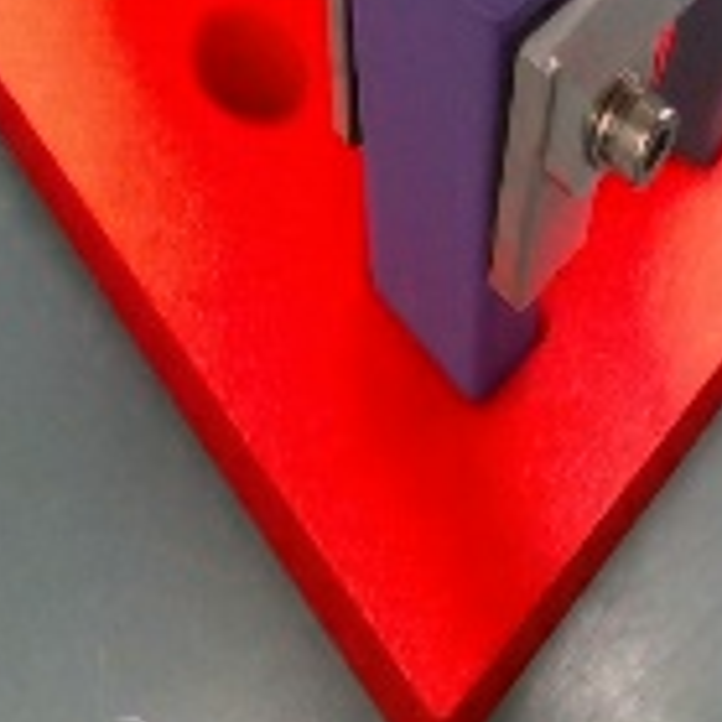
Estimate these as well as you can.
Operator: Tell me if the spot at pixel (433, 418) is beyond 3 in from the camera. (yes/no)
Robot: yes
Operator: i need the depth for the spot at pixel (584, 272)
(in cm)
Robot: 18.0 cm
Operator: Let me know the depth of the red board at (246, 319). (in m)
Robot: 0.178 m
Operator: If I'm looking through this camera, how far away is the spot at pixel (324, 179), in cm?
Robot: 19.3 cm
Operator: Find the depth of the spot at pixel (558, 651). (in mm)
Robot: 196 mm
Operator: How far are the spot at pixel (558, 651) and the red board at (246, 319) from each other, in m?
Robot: 0.096 m
